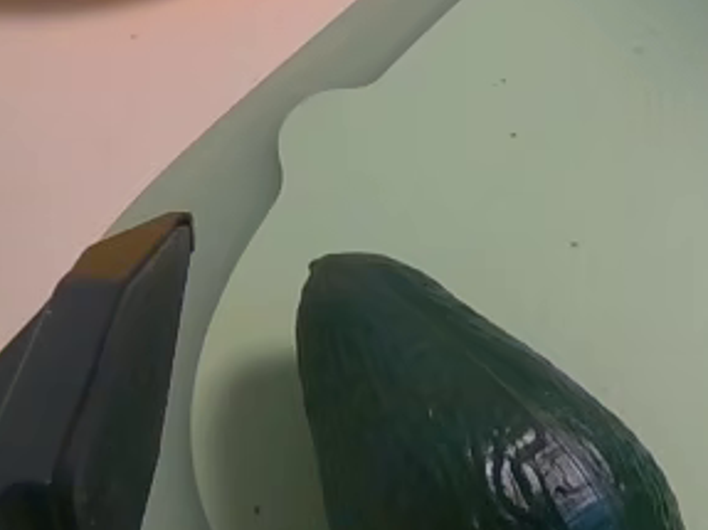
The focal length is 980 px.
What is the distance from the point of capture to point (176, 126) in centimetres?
26.2

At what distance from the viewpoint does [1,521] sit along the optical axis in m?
0.080

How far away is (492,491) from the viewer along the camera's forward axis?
146 millimetres

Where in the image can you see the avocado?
(487, 469)

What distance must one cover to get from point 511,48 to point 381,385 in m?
0.145

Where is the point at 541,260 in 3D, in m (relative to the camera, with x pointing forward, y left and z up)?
(0.240, -0.046, 0.001)

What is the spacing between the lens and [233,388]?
0.223 metres

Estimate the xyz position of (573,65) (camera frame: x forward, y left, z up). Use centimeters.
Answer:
(27.2, -6.2, 5.7)

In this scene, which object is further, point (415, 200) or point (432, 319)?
point (415, 200)

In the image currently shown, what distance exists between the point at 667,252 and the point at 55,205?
0.155 m

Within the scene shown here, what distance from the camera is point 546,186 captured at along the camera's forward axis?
0.251 m

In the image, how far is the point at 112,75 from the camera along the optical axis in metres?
0.270

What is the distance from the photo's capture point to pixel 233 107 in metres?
0.265

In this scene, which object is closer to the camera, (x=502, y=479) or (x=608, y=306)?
(x=502, y=479)

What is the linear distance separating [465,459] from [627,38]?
171 mm

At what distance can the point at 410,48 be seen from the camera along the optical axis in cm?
27.4
